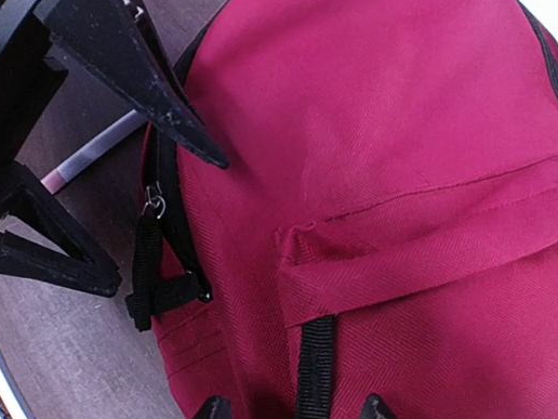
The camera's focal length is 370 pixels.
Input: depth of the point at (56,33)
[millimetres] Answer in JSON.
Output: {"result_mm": 75}
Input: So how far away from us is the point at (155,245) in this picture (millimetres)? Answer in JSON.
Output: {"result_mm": 138}
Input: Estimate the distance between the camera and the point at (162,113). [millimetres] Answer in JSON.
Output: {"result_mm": 101}
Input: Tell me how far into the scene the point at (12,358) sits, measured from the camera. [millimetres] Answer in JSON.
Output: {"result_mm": 166}
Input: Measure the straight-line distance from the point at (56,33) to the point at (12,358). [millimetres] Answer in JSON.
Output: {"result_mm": 191}
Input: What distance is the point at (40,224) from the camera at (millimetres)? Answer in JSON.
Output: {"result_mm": 138}
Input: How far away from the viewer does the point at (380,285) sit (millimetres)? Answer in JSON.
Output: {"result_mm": 107}
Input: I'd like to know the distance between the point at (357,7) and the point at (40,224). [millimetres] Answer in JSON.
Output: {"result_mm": 194}
